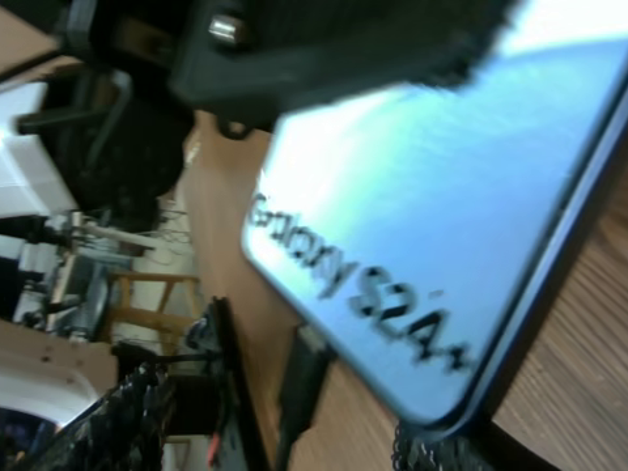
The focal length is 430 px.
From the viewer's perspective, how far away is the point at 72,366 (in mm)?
345

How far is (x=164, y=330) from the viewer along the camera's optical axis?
1.97 m

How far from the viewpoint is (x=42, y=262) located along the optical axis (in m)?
2.01

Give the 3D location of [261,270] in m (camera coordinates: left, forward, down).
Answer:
(0.013, 0.100, 0.008)

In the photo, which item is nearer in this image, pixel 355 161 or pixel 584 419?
pixel 355 161

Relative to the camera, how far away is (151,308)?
2163 millimetres

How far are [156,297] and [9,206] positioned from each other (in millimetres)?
2087

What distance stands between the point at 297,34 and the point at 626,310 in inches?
8.73

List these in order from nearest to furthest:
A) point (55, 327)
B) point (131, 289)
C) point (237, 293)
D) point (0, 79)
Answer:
point (0, 79), point (237, 293), point (55, 327), point (131, 289)

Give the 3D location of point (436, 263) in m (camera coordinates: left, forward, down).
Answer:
(-0.018, 0.062, 0.004)

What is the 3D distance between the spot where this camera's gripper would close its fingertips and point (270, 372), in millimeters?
383

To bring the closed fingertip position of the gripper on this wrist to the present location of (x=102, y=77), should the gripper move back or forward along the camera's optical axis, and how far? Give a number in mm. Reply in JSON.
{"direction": "forward", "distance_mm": 111}

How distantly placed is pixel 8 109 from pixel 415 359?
0.23 m

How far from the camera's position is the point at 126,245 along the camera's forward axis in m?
2.65

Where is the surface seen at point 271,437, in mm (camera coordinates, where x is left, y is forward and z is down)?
(43, 425, 204)

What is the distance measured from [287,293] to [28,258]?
238.7cm

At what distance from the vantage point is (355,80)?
3.05 inches

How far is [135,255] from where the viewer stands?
2.73 m

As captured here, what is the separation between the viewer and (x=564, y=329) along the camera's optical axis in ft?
0.79

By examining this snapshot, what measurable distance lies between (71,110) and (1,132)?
3.3 centimetres

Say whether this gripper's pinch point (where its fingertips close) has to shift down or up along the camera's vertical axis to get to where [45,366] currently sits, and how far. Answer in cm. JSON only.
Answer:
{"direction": "down", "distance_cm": 7.1}

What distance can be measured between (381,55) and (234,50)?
4.1cm

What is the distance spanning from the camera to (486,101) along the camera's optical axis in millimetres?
60

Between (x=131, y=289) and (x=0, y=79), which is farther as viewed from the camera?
(x=131, y=289)

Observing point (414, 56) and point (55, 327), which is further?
point (55, 327)

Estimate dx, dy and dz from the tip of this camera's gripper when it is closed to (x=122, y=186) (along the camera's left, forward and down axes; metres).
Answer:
(0.092, 0.115, -0.059)

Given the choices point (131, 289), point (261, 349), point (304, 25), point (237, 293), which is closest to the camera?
point (304, 25)
